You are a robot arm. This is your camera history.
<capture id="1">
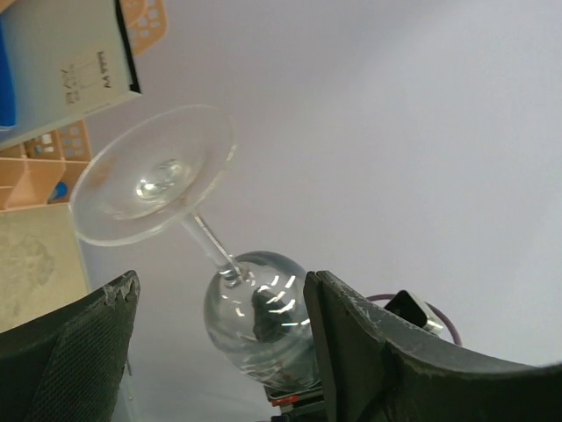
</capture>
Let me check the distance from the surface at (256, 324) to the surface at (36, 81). Around 38.0 centimeters.
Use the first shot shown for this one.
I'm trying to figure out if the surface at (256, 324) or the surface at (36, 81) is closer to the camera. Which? Looks like the surface at (256, 324).
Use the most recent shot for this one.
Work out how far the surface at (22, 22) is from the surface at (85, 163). 26.6 centimeters or so.
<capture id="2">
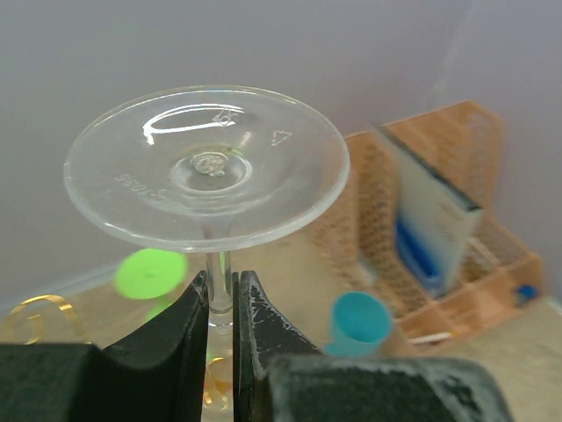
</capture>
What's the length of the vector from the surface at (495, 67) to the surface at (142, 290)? The distance is about 78.4 centimeters.
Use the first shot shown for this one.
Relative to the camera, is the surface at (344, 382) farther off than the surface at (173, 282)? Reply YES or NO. NO
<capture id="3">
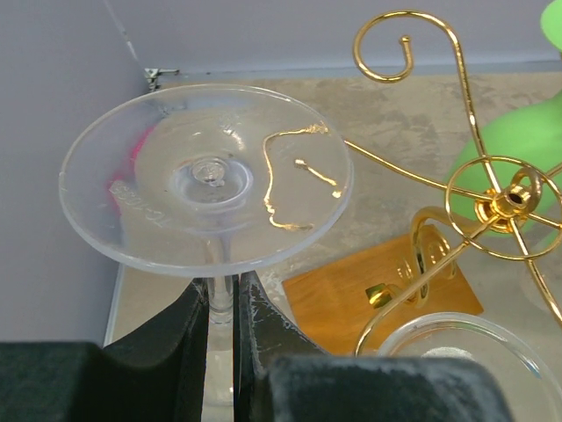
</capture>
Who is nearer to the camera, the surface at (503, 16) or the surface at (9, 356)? It's the surface at (9, 356).
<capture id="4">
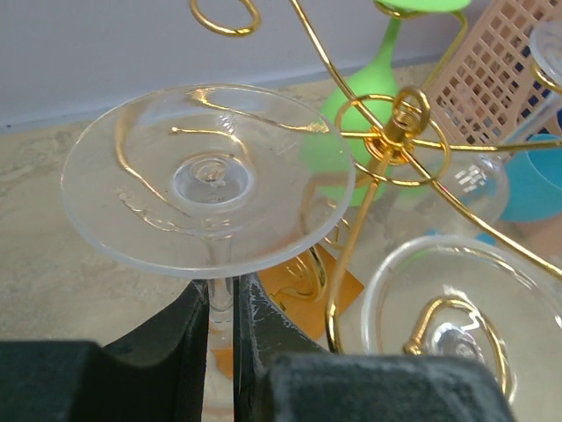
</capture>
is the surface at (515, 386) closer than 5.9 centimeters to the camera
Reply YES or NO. NO
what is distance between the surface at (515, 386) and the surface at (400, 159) Looks like 10.5 centimeters.
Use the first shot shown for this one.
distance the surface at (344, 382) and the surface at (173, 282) ~66.5 centimeters
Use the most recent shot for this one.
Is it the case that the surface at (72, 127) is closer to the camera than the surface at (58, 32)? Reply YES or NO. NO
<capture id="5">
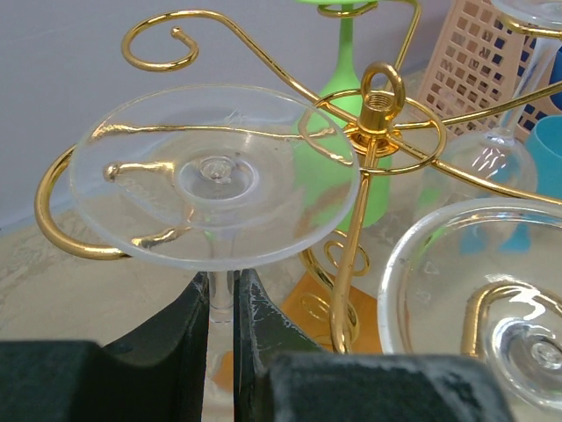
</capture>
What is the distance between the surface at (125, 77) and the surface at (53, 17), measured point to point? 10.6 centimeters or so.
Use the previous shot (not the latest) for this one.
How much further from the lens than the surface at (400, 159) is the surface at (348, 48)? It's 50.0 centimeters deeper.
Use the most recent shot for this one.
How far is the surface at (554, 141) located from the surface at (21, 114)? Roughly 61.3 centimeters in a straight line.
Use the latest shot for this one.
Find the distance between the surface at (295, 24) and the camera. About 57.3 centimeters.
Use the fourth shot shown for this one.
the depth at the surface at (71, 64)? About 49.9 centimeters.
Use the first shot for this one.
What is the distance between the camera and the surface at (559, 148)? About 63.0 centimeters.
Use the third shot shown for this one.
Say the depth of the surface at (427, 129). I'd say 58.1 centimeters.
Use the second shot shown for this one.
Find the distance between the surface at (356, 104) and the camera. Maybe 81.1 centimeters.
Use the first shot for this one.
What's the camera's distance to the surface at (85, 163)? Close to 61.3 centimeters.
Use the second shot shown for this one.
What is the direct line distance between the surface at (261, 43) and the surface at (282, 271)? It's about 43.8 centimeters.
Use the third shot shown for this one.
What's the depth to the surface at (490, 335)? About 14.5 centimeters from the camera.
